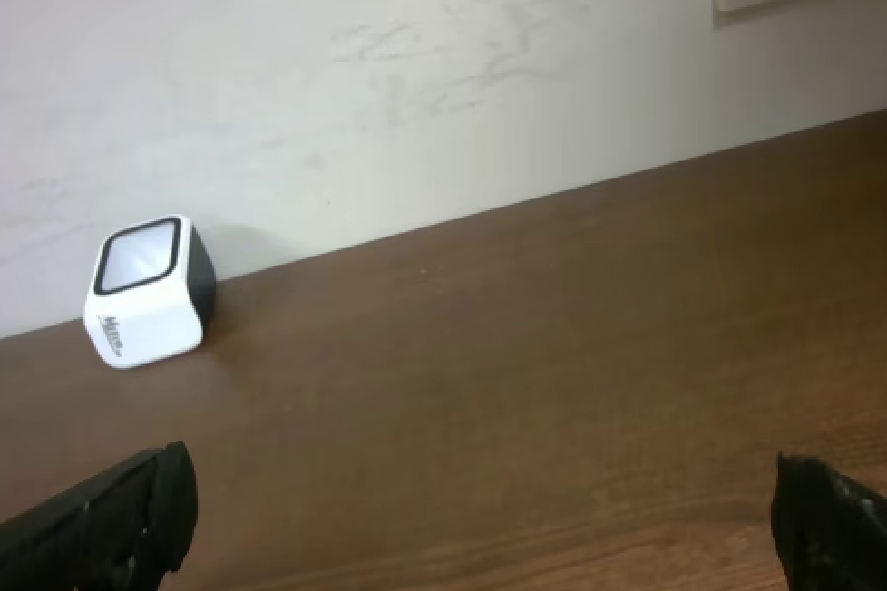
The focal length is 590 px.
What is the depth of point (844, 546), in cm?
7.6
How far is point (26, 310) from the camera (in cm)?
62.8
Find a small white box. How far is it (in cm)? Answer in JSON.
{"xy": [155, 281], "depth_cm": 50.1}
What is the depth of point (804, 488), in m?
0.085
